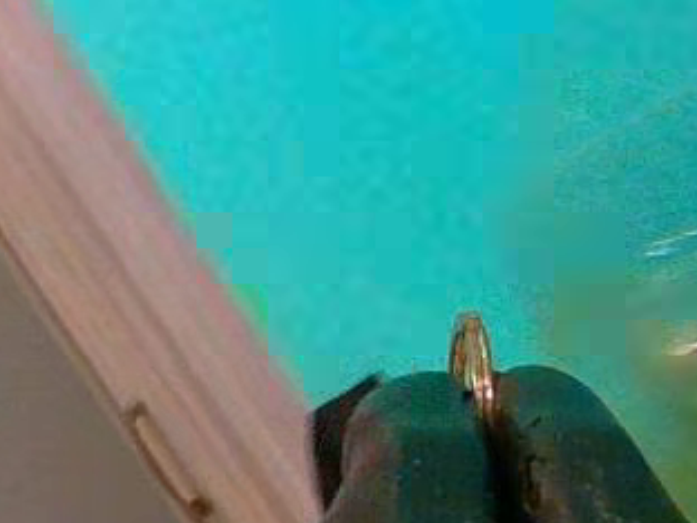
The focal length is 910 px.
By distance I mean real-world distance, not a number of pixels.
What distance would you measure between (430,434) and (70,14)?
0.14 metres

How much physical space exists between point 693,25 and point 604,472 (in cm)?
5.5

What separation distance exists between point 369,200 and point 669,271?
5.2 cm

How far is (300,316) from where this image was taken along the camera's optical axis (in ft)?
0.56

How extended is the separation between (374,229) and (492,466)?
0.07 m

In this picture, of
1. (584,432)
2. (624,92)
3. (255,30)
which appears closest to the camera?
(584,432)

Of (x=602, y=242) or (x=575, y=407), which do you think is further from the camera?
(x=602, y=242)

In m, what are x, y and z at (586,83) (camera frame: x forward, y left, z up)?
(0.111, -0.029, 0.022)

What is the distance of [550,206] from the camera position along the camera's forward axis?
0.12 m

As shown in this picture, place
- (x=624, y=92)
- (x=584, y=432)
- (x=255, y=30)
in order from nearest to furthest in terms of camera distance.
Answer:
(x=584, y=432) < (x=624, y=92) < (x=255, y=30)

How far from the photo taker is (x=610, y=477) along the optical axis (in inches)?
2.71

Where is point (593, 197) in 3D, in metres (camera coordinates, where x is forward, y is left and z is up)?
(0.116, -0.032, 0.008)

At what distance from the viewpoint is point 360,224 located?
15.0 cm

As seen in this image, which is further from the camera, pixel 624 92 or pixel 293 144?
pixel 293 144

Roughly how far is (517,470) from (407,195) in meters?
0.07

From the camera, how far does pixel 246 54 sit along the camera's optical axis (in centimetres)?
15.2

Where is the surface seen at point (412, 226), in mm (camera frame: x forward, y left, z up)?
(142, -10, 5)

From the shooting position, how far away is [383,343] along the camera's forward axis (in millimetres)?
158

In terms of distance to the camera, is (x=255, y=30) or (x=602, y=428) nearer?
(x=602, y=428)

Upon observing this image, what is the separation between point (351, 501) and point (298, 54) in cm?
9.1

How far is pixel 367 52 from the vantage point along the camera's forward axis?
0.443ft

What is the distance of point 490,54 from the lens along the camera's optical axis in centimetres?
12.0

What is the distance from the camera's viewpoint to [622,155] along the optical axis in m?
0.11
